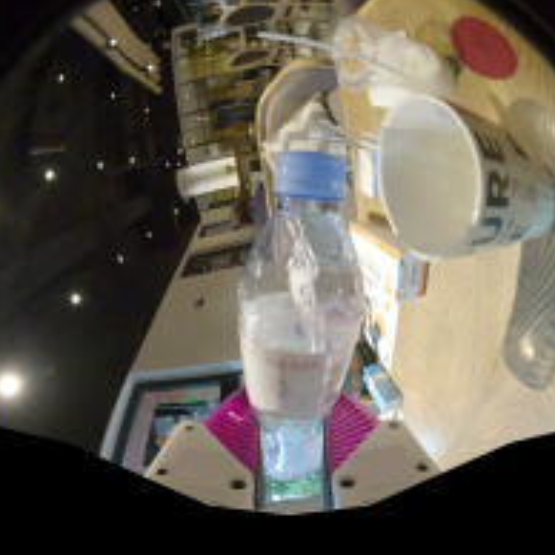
What depth does the camera see pixel (198, 135) at? I need it in feet. No need to be exact. roughly 17 feet
How distant is pixel (218, 290) from pixel (118, 253)? I need it in feet. No need to be exact. roughly 5 feet
Check: pixel (213, 370) nearer than 10 feet to camera? yep
Using depth, how far is pixel (198, 135) from pixel (213, 370)? I need it in feet. No need to be exact. roughly 18 feet
What is the depth value of pixel (218, 290)? I need it in feet. No need to be exact. roughly 11 feet
